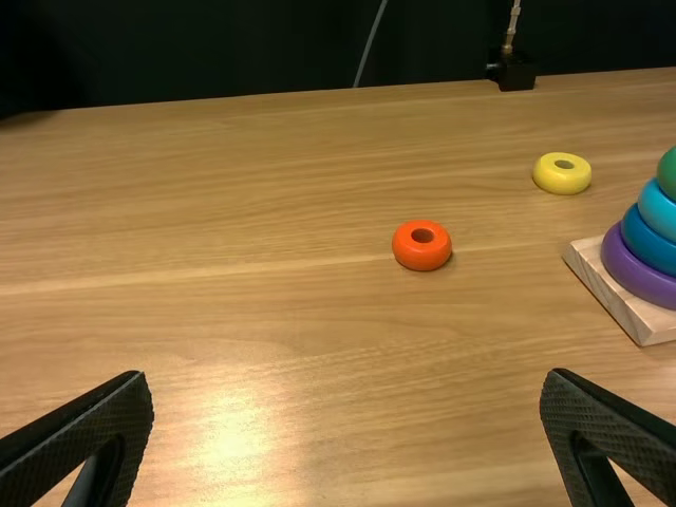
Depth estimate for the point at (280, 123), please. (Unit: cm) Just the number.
50.2
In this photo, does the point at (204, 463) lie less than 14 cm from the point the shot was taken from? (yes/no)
no
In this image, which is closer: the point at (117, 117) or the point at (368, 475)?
point at (368, 475)
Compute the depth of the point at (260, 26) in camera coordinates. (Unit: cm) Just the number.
54.8
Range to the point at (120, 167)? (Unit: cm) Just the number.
43.5
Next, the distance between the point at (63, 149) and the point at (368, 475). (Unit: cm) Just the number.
48.8
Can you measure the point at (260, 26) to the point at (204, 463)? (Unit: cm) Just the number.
53.3
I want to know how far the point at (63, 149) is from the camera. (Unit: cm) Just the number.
47.2
